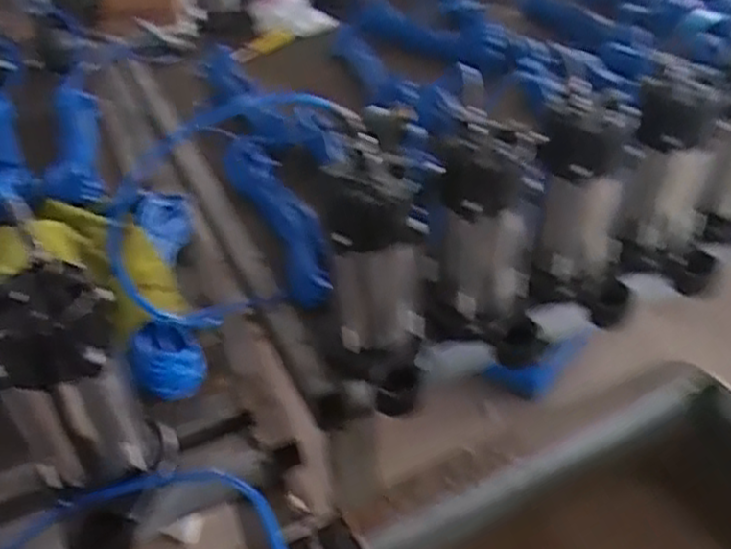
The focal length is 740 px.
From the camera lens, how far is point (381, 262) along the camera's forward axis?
28.67 inches

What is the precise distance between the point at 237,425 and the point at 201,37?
4.108ft

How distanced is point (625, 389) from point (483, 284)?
0.19m

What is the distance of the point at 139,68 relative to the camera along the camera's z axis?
1.54 meters

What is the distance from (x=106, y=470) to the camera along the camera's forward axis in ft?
2.19

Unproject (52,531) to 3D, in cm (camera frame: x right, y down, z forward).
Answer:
(-28.5, 23.3, 67.0)

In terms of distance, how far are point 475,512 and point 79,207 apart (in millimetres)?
734

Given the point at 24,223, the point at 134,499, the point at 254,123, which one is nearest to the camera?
the point at 134,499

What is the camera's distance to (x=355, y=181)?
0.69 metres

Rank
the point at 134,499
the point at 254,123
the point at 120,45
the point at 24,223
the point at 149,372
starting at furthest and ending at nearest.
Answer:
the point at 120,45 > the point at 254,123 > the point at 24,223 > the point at 149,372 > the point at 134,499

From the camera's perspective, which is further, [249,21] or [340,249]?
[249,21]

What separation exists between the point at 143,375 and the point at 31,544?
18.4 cm

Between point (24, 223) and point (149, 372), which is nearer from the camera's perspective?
point (149, 372)

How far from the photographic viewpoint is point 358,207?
2.336 feet

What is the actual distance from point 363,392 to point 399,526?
6.69 inches

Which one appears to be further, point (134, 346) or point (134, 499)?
point (134, 346)

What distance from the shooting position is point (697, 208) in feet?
3.10

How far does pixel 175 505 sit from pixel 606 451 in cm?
43.9

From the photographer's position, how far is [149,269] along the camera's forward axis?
90.4cm

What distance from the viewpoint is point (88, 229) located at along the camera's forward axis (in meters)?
1.04

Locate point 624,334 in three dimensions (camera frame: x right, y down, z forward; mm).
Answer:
(602, 139, 1709)

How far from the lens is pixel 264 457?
0.76m

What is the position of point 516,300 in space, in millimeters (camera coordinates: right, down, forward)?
(177, 31, 862)
